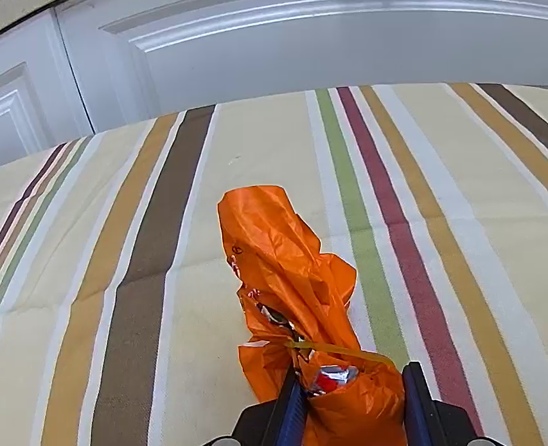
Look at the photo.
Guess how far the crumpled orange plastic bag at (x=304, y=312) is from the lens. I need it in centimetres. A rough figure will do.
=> About 11 cm
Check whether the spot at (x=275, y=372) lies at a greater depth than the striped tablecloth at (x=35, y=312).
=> No
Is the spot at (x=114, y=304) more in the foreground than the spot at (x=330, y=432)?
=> No
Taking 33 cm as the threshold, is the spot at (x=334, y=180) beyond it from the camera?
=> No
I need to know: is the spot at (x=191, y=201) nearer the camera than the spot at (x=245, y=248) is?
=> No
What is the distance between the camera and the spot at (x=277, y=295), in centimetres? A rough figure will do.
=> About 11 cm
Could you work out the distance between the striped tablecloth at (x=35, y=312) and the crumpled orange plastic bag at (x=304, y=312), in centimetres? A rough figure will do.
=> About 18 cm
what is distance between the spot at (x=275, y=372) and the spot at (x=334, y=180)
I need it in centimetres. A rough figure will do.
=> About 15 cm
